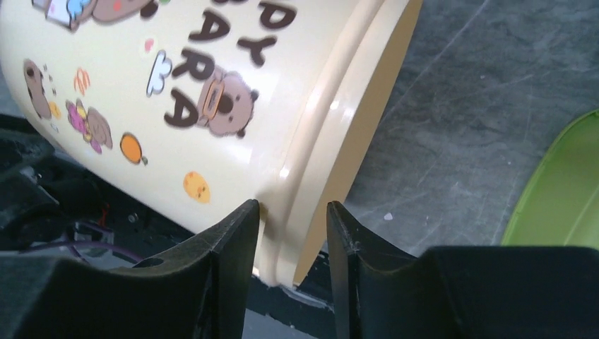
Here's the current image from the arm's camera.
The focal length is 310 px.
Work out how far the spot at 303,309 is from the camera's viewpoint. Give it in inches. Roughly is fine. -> It's about 16 inches away.
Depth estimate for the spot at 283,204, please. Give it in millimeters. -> Around 140 millimeters.
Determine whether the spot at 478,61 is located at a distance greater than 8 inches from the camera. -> yes
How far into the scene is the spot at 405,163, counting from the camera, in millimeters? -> It's 350 millimeters away.
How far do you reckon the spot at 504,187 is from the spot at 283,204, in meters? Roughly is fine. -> I get 0.30 meters.
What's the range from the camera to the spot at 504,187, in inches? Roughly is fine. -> That's 13 inches.
